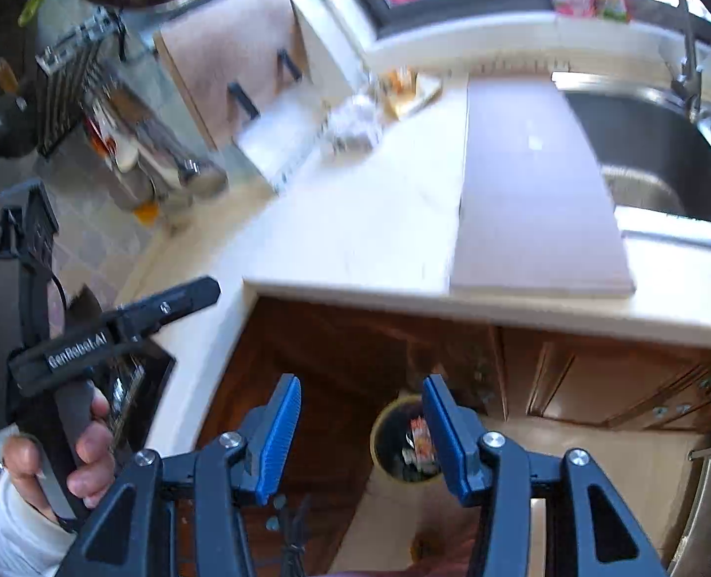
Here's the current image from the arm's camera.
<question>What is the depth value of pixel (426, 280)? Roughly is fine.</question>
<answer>11 inches</answer>
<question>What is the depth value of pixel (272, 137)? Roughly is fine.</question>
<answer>20 inches</answer>
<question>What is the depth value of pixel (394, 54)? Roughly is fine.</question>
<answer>21 inches</answer>
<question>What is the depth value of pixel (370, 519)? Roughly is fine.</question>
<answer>31 inches</answer>
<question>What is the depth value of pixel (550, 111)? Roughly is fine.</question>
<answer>12 inches</answer>
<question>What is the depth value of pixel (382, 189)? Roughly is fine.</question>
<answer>15 inches</answer>
